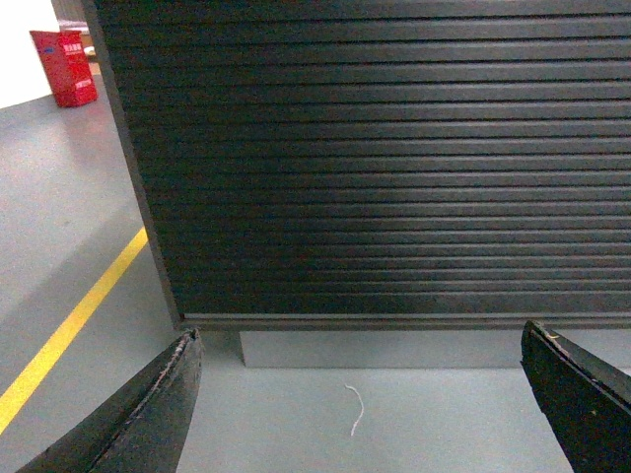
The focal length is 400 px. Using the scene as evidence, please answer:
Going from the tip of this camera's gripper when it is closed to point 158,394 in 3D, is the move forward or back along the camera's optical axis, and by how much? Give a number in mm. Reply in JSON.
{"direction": "back", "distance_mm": 22}

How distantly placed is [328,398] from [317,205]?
37.9 cm

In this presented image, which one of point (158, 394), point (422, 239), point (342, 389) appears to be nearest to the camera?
point (158, 394)

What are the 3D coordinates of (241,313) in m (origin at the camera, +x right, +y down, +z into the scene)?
(-0.142, 0.119, 0.664)

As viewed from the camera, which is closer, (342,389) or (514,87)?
(514,87)

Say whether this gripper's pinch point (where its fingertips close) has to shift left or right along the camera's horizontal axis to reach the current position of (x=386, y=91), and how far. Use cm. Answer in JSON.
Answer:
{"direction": "right", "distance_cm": 6.6}

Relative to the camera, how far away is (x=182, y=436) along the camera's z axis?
0.289 ft

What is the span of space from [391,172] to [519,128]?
16.6cm

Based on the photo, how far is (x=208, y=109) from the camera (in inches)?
19.38

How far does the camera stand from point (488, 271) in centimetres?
59.9

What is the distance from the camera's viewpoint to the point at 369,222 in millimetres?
558

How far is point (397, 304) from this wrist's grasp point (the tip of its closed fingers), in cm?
56.3

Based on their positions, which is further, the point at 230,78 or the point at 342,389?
the point at 342,389

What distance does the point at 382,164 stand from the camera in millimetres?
515

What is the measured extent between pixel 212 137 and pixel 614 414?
1.670 ft

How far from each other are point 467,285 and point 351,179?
0.254 metres

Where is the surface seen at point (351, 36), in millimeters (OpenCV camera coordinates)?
(30, -236, 448)

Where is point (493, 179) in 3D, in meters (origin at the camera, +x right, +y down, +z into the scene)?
(0.224, -0.085, 0.524)

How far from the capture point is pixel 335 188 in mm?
535

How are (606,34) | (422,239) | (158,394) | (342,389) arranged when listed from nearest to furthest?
(158,394)
(606,34)
(422,239)
(342,389)

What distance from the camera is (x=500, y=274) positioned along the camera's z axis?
603 millimetres

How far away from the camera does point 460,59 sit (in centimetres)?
45.8

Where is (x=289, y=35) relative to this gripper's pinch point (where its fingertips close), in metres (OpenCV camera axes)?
(-0.050, -0.260, 0.349)

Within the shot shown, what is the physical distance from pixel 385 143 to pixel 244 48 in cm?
20.4

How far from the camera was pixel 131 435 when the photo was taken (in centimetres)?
7.0

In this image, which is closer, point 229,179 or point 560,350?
point 560,350

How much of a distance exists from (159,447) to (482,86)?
1.674ft
